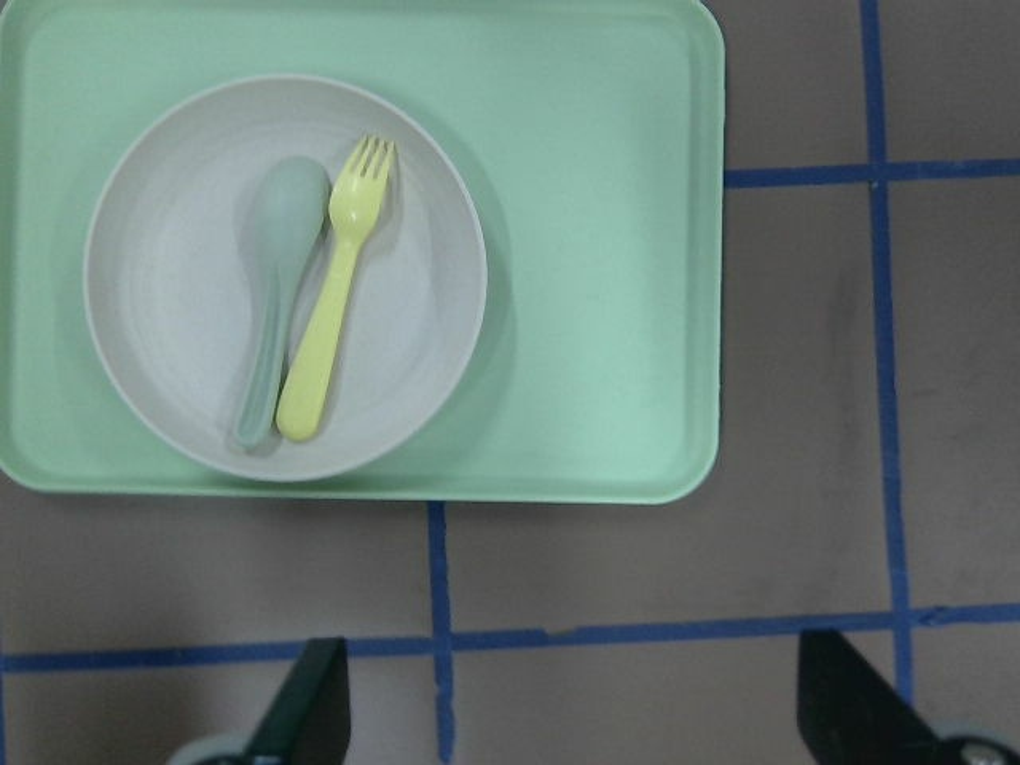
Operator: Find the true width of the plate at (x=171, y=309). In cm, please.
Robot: 19.7 cm
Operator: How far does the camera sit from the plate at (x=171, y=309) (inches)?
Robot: 15.2 in
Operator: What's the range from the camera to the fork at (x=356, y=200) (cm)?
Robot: 37.6 cm
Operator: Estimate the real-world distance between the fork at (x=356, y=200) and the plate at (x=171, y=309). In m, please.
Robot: 0.113 m
